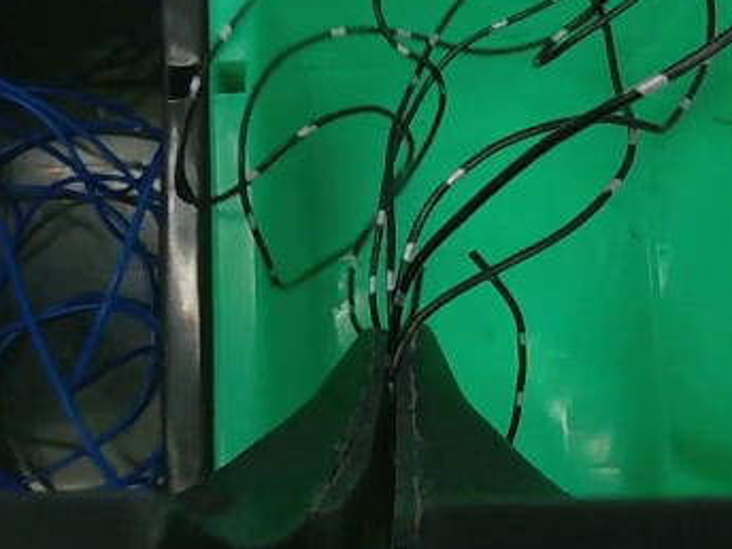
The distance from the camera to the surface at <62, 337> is 260 mm.
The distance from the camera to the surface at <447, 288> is 250 mm.
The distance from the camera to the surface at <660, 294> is 242 mm.
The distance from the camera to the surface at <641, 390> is 244 mm.
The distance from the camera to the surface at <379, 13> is 203 mm.
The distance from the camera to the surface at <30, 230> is 262 mm.
